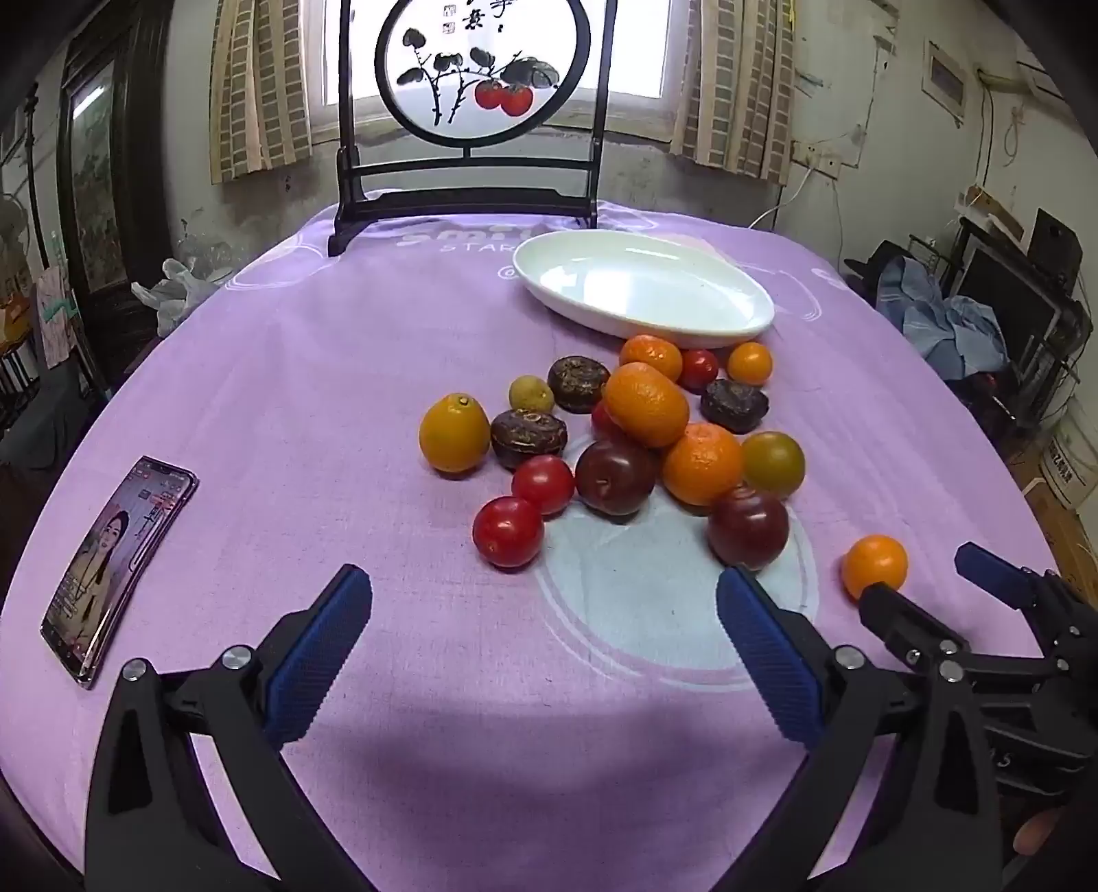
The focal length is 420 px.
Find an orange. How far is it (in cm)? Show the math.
Location: (642, 401)
Opposite edges: (610, 374), (681, 435)
Size in pixels = sqrt((681 - 610)**2 + (435 - 374)**2) = 94 px
Physical size ~ 4.5 cm
Depth = focal length * physical size / size in pixels = 420 * 4.5 / 94 = 20.1 cm
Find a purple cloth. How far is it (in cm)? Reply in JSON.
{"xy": [474, 750], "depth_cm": 12.9}
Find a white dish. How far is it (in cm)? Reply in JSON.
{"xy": [615, 283], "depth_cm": 40.4}
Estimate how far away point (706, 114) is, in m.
0.684
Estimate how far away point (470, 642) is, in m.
0.161
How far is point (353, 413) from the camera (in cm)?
25.2
